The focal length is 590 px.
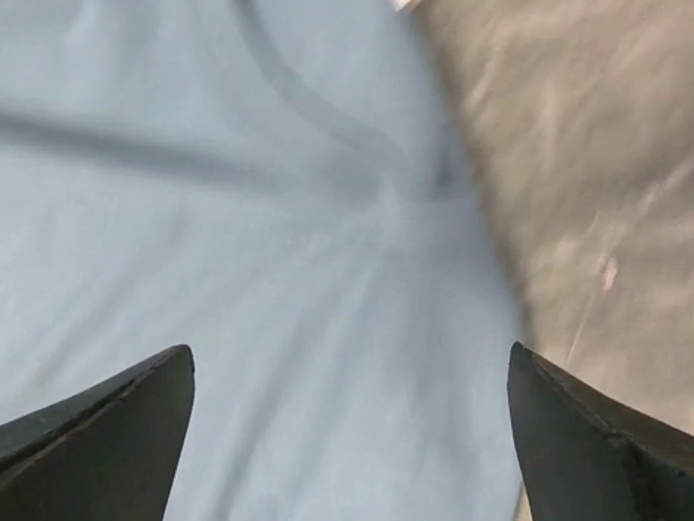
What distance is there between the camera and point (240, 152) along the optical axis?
23.7 centimetres

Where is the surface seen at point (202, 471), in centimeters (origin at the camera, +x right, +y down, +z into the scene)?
(-7.2, 10.6, 29.1)

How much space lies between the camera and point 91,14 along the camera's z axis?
0.23 metres

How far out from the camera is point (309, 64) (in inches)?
8.67

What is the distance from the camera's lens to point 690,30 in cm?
18.9

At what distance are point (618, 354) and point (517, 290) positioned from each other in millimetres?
48

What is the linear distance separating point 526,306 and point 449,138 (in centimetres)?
7.2

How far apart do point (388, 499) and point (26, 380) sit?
19.2 cm

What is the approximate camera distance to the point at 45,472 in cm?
8.3

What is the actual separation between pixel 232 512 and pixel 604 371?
0.19m

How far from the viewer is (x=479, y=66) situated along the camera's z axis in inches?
8.14

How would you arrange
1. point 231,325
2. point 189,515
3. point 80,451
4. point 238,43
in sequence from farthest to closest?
point 189,515 > point 231,325 > point 238,43 > point 80,451

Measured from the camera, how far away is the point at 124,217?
257 mm

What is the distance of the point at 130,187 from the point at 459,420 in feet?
0.57

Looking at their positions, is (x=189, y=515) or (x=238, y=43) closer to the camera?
(x=238, y=43)

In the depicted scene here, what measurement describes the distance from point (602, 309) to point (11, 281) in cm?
26.5

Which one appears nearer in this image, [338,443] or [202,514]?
[338,443]

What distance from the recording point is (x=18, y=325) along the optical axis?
11.34 inches

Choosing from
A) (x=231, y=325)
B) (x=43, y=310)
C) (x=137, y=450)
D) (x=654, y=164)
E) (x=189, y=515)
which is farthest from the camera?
(x=189, y=515)

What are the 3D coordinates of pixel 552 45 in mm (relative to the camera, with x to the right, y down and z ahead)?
(70, -74, 200)

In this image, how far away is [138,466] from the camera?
114 mm

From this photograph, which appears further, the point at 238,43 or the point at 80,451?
the point at 238,43

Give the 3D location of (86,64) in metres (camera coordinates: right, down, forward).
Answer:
(-0.104, -0.078, 0.241)
